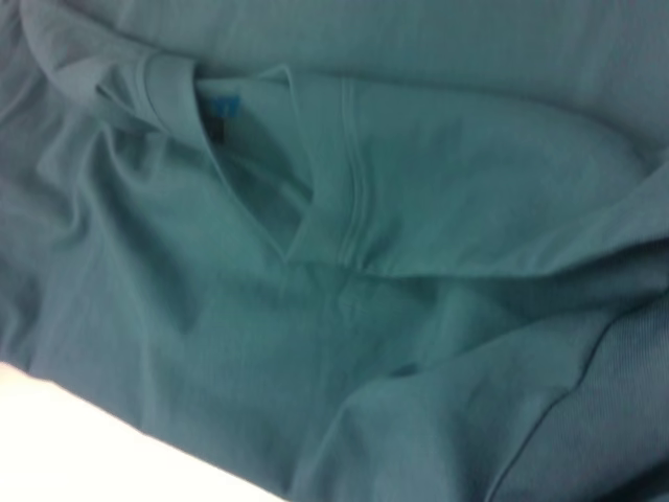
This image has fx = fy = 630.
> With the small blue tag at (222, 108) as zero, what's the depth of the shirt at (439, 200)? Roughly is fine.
-7 cm
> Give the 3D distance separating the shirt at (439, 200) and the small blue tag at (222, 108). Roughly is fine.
14 cm
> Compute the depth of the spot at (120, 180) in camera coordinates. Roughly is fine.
39 cm
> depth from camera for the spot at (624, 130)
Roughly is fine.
24 cm
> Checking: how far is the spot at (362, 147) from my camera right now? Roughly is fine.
29 cm
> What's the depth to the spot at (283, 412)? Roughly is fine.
30 cm
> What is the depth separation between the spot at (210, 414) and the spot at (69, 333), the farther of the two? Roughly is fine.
7 cm
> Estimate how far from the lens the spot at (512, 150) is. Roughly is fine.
26 cm
